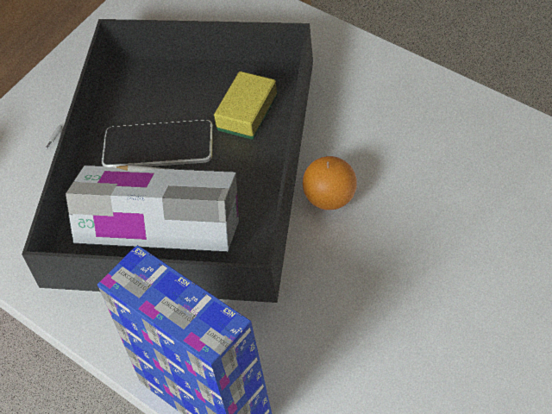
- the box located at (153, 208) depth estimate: 4 feet
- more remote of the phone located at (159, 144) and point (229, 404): the phone located at (159, 144)
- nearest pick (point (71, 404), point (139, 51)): point (139, 51)
